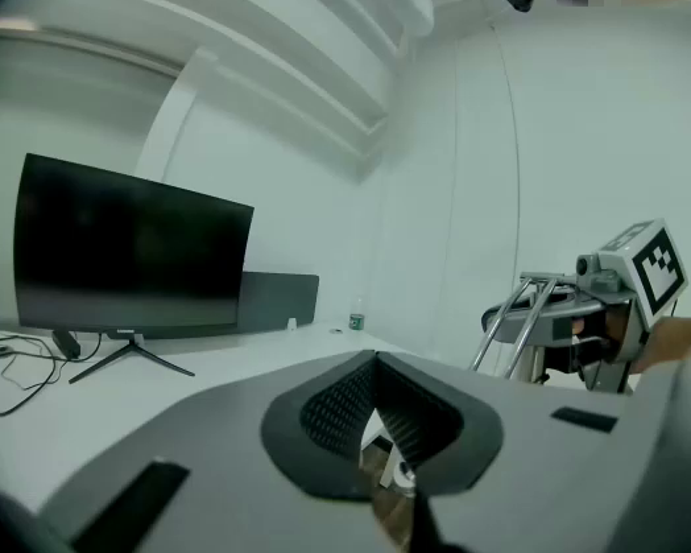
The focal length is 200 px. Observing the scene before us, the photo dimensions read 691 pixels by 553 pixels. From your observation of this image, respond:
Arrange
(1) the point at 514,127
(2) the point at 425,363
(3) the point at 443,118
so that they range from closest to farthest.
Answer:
(2) the point at 425,363 → (1) the point at 514,127 → (3) the point at 443,118

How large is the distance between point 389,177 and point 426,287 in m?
0.618

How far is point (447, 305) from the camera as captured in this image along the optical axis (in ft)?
2.617

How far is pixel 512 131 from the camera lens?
557 millimetres

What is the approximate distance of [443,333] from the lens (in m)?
0.807

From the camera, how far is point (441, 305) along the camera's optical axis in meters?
0.819

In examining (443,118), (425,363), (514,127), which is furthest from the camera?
(443,118)

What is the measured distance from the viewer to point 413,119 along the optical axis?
87.3 cm

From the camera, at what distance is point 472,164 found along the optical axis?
2.306ft

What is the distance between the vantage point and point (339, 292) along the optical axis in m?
1.113

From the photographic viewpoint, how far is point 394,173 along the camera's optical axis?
96.1 centimetres

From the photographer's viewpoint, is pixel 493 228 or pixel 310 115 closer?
pixel 493 228

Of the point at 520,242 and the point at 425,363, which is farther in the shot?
the point at 520,242

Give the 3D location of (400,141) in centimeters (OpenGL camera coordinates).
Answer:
(28.6, 74.6, -92.7)

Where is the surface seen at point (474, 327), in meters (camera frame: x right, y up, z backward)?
(0.528, -0.226, -0.718)

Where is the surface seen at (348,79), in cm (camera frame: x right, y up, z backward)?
(-1.8, 93.9, -70.2)

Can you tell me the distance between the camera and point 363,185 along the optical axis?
1037mm

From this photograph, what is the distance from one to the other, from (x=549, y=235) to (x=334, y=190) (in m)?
0.974

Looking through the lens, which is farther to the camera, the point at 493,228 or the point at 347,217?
the point at 347,217

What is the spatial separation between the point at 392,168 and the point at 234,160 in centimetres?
77.0

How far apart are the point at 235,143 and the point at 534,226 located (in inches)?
45.77

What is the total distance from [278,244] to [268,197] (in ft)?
0.637

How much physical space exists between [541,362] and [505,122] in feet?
3.442
